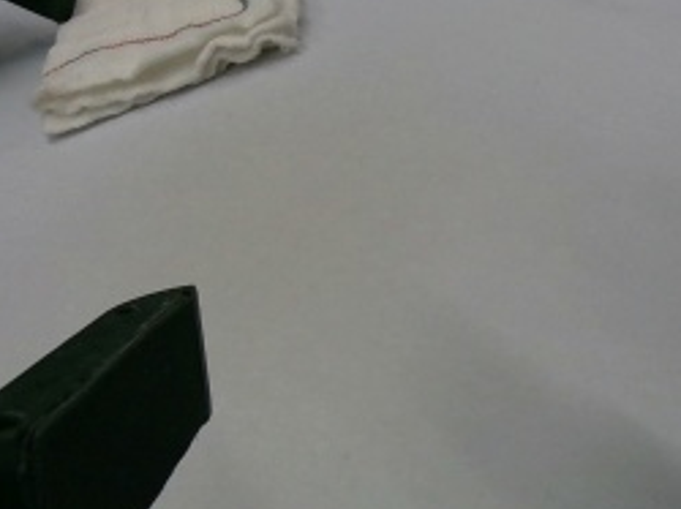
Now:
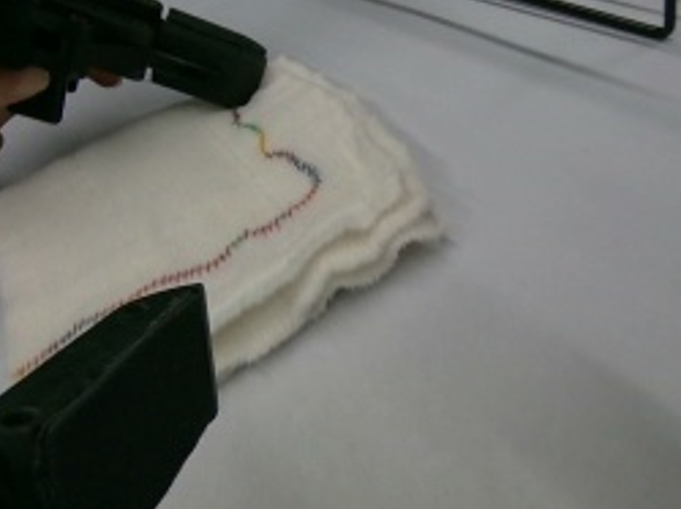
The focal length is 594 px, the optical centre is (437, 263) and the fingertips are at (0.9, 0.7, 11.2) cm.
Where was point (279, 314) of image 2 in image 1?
[185, 65]
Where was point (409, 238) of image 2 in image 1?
[267, 37]
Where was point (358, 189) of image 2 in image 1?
[257, 8]
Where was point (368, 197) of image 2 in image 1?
[250, 14]
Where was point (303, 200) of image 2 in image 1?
[231, 15]
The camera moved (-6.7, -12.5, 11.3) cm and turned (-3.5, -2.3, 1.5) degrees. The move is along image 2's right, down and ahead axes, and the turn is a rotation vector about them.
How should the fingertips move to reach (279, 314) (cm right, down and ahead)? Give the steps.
In image 1: (185, 65)
Lens distortion: small
Corrected for the turn = (185, 65) rotated by (3.5, 2.3, -1.5) degrees = (202, 34)
Disparity in y = 34 - 314 = -280 px
Pixels from centre = 34 - 263 = -229 px
Depth = (focal length × move down - pixels from centre × move ahead) / disparity = (594 × (-12.5) - (-229) × 11.3) / (-280) = (-7425 - (-2587.7)) / (-280) = -4837.3 / (-280) = 17.3 cm
Right of the camera = (x - centre x) × depth / focal length = (279 - 437) × 17.3 / 594 = -4.6 cm
Down from the camera = (y - centre y) × depth / focal length = (314 - 263) × 17.3 / 594 = 1.5 cm
Offset = (right, down, depth) - fingertips = (-4.6, 1.5, 17.3) - (0.9, 0.7, 11.2) = (-5.5, 0.8, 6.1) cm
If I closed now, would that point be between the fingertips? no
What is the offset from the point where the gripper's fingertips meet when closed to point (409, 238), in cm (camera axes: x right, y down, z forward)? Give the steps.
In image 1: (267, 37)
Lens distortion: small
Corrected for the turn = (267, 37) rotated by (3.5, 2.3, -1.5) degrees = (282, 2)
Disparity in y = 2 - 238 = -236 px
Pixels from centre = 2 - 263 = -261 px
Depth = (focal length × move down - pixels from centre × move ahead) / disparity = (594 × (-12.5) - (-261) × 11.3) / (-236) = (-7425 - (-2949.3)) / (-236) = -4475.7 / (-236) = 19.0 cm
Right of the camera = (x - centre x) × depth / focal length = (409 - 437) × 19.0 / 594 = -0.9 cm
Down from the camera = (y - centre y) × depth / focal length = (238 - 263) × 19.0 / 594 = -0.8 cm
Offset = (right, down, depth) - fingertips = (-0.9, -0.8, 19.0) - (0.9, 0.7, 11.2) = (-1.8, -1.5, 7.8) cm
If I closed now, would that point be between the fingertips? no
